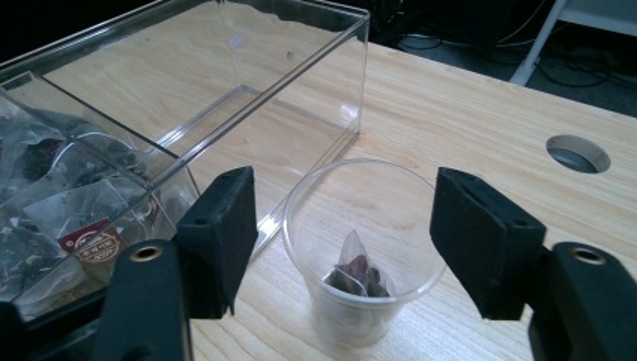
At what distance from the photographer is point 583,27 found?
159.0 cm

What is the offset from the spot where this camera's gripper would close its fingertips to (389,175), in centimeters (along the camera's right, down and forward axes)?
(2.6, -1.1, 4.4)

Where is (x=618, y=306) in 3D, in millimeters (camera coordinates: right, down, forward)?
(50, 21, 54)

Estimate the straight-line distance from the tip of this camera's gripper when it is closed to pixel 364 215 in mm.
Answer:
71

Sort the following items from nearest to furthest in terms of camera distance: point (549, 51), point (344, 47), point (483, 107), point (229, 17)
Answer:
point (344, 47) < point (229, 17) < point (483, 107) < point (549, 51)

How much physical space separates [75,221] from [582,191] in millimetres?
337

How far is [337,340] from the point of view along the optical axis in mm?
190

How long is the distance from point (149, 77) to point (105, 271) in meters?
0.19

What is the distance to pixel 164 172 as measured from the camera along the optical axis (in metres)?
0.13

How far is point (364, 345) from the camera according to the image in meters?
0.19

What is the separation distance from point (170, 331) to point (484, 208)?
72 mm

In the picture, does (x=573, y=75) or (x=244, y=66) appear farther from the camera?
(x=573, y=75)

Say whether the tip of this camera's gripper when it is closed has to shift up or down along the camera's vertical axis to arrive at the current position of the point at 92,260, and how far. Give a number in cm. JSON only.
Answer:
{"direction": "down", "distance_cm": 2.5}

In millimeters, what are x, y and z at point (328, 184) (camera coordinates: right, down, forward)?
(5, 1, 159)

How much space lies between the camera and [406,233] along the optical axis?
17.2cm

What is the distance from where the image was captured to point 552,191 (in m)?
0.26

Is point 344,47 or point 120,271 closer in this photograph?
point 120,271

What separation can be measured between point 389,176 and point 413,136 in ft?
0.54

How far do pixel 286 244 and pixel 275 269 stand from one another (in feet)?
0.33

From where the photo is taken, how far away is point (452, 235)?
9.3cm

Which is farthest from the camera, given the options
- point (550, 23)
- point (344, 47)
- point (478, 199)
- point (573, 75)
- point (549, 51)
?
point (549, 51)

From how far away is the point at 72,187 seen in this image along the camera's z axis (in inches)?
5.42

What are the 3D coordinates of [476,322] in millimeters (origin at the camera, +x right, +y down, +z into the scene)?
(97, 85, 196)

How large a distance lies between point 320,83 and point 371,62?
21.4 centimetres

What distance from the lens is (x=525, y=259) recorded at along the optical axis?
0.07 meters

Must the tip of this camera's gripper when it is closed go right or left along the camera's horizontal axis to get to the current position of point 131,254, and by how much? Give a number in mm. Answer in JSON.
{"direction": "left", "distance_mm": 47}
